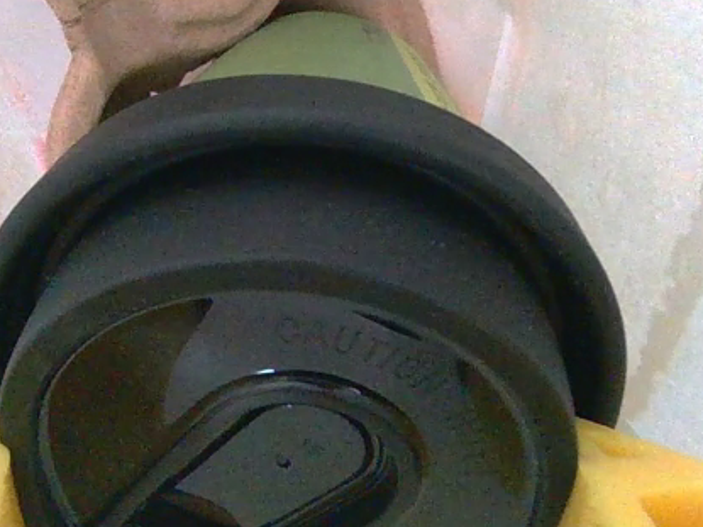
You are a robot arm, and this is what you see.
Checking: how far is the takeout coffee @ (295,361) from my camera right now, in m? 0.072 m.
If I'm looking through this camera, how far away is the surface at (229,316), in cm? 7.0 cm.
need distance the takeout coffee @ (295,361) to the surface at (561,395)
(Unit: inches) 1.1 in.
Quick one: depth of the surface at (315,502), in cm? 8.7 cm.
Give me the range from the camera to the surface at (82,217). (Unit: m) 0.077 m.
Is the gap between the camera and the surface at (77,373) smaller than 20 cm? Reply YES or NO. YES.
